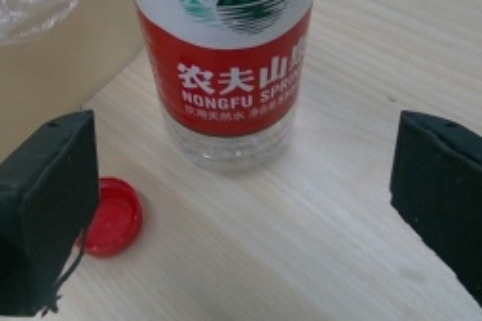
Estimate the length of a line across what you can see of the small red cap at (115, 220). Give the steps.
True span ≈ 3.0 cm
Edge pixels: (107, 255), (125, 183)
Span in pixels = √((125 - 107)² + (255 - 183)²) = 74 px
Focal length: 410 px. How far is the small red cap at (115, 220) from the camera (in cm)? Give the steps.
Depth = focal length × true span / span in pixels = 410 × 3.0 / 74 = 16.6 cm
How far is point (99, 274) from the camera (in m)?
0.166
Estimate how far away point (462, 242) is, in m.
0.075
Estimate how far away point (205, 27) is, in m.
0.117
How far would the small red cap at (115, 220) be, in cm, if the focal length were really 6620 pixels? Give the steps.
Depth = focal length × true span / span in pixels = 6620 × 3.0 / 74 = 268.4 cm
